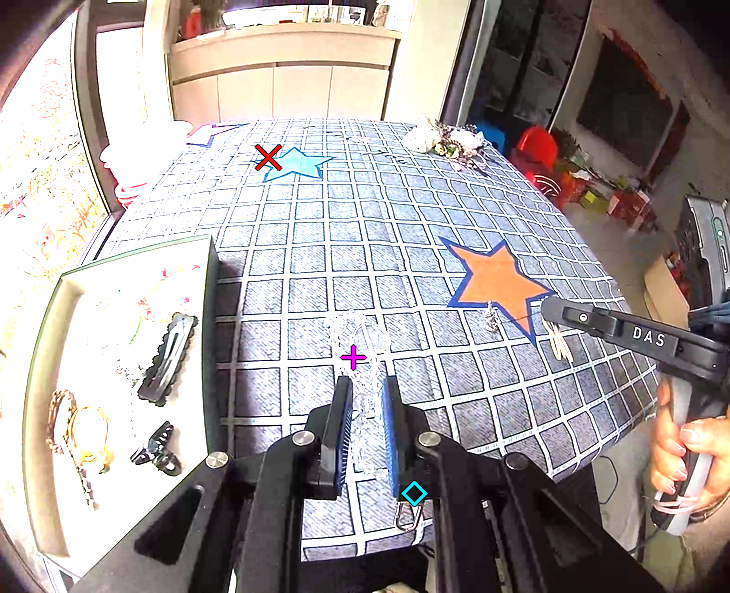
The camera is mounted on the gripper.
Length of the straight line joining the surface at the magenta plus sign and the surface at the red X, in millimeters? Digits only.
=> 371
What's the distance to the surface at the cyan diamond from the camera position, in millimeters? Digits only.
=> 66
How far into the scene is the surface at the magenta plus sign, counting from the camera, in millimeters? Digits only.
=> 207
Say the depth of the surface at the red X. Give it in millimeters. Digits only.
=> 388
